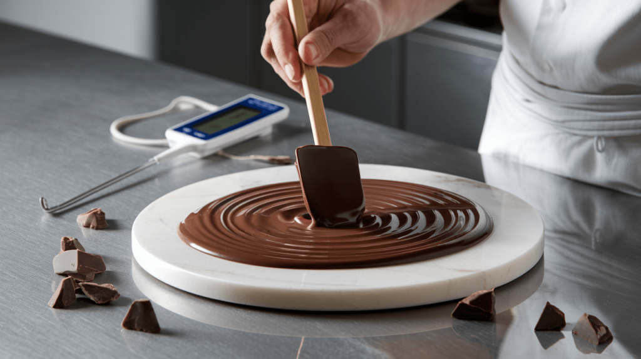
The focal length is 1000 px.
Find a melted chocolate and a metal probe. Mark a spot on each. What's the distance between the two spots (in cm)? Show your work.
Melted chocolate: pixel (350, 246), depth ≈ 76.5 cm
Metal probe: pixel (96, 189), depth ≈ 90.3 cm
Gap in the image plane ≈ 22.9 cm
Depth gap = 90.3 - 76.5 = 13.8 cm
Total distance = √(gap in the image plane² + depth gap²) = √(22.9² + 13.8²) = 26.7 cm
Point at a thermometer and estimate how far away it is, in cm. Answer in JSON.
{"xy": [199, 132], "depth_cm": 100.9}
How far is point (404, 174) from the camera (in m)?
0.927
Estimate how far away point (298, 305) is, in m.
0.713
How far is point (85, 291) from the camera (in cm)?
72.0
